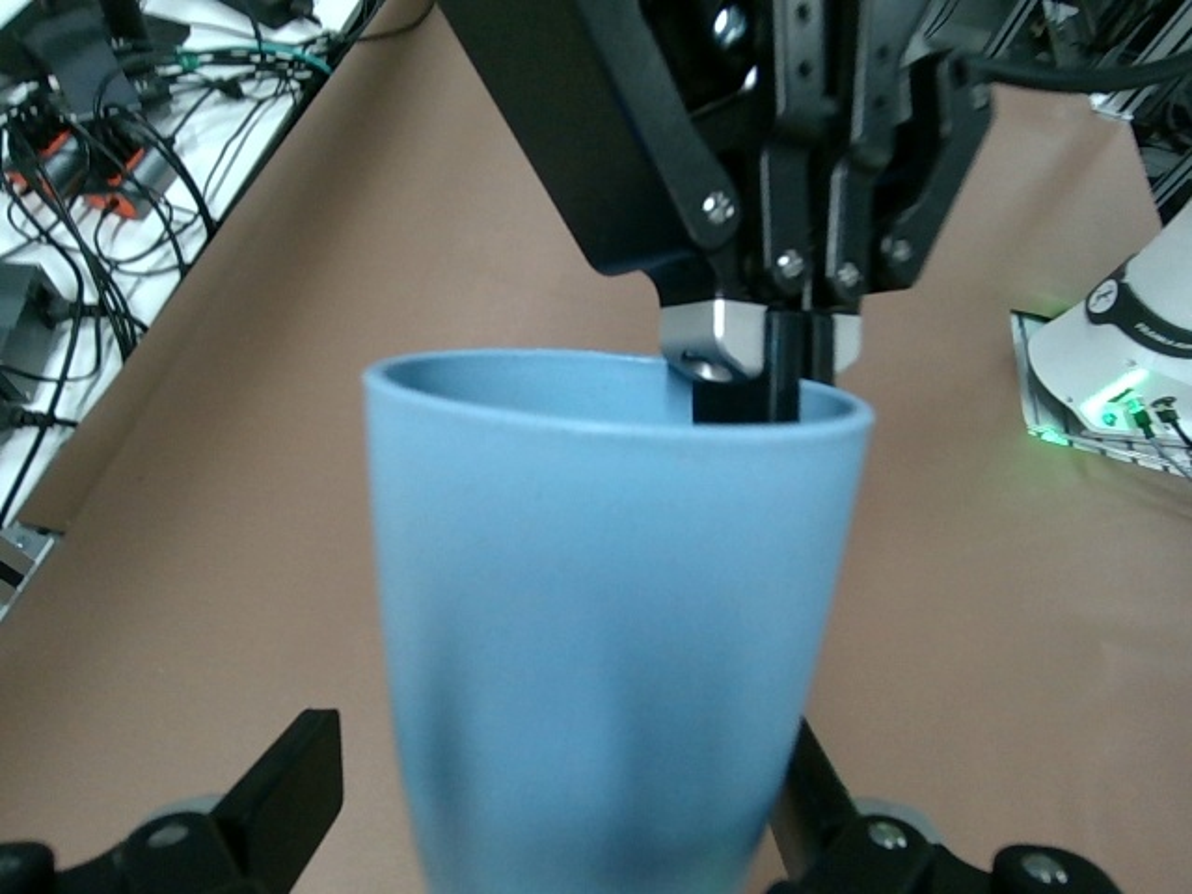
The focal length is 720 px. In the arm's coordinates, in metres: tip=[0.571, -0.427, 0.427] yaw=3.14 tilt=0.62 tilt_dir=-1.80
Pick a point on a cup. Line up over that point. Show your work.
Cup: pixel (596, 636)
Spot straight below the gripper: (556, 728)
Error right in the picture: about 0.000 m
Error up in the picture: about 0.003 m
Picture right, in the arm's axes = (cos(yaw), sin(yaw)) = (cos(3.14), sin(3.14)) = (-1.000, 0.002)
Picture up, in the arm's axes = (-sin(yaw), cos(yaw)) = (-0.002, -1.000)
Move = error right * picture right + error up * picture up = 0.000 * (-1.000, 0.002) + 0.003 * (-0.002, -1.000) = (0.000, -0.003) m
Target = tip + move = (0.571, -0.427) + (0.000, -0.003) = (0.571, -0.430) m
Length of the move = sqrt(0.000^2 + (-0.003)^2) = 0.003 m
Lined up to begin with (within 0.02 m)? 0.003 < 0.02, so yes
